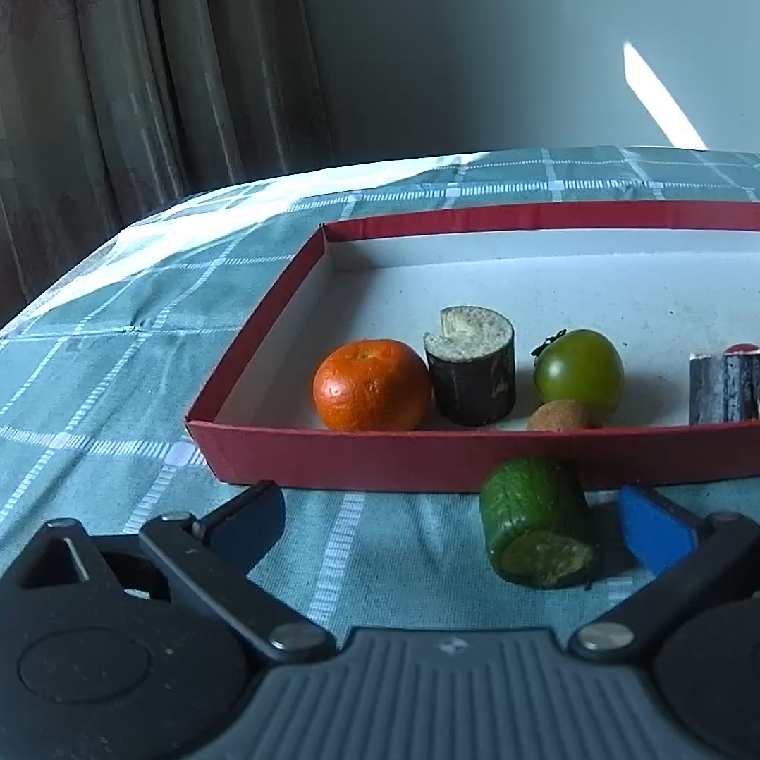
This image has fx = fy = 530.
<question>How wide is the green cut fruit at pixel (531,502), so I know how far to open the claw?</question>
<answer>The estimated width of the green cut fruit at pixel (531,502) is 3.0 cm.</answer>
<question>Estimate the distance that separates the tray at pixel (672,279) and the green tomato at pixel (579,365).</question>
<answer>The direct distance between the tray at pixel (672,279) and the green tomato at pixel (579,365) works out to 13.3 cm.</answer>
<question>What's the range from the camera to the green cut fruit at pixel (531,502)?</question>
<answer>In camera coordinates, the green cut fruit at pixel (531,502) has a depth of 14.0 cm.</answer>
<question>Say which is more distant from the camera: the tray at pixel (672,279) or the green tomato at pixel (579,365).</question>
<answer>Between the tray at pixel (672,279) and the green tomato at pixel (579,365), the greater distance from the camera belongs to the tray.</answer>
